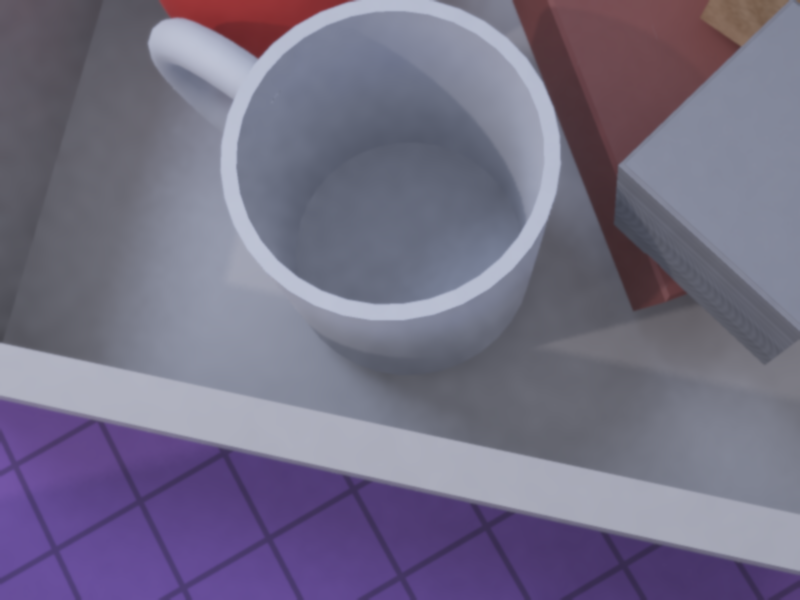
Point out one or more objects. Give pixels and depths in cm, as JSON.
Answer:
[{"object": "mug", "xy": [381, 171], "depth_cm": 27.3}]

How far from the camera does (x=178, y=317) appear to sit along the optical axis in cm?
27.2

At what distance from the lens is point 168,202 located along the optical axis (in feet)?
0.913

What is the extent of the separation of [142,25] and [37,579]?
0.504ft

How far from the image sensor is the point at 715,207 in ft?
0.607

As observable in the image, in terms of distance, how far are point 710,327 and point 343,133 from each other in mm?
106

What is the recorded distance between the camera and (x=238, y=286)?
0.894ft

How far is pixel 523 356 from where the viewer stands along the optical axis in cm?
26.4

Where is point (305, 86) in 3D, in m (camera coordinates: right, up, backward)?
(-0.020, 0.046, -0.220)

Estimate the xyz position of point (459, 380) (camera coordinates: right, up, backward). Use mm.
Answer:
(15, -21, -264)

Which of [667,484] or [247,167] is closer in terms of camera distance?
[247,167]

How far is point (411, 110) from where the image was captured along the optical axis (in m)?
0.252

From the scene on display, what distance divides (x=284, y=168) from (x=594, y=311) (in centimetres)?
8.9

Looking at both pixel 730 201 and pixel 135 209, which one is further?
pixel 135 209

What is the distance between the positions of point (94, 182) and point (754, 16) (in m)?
0.174

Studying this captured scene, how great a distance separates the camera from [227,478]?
0.265 metres

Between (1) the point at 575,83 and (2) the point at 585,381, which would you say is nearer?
(1) the point at 575,83

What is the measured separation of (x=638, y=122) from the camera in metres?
0.230
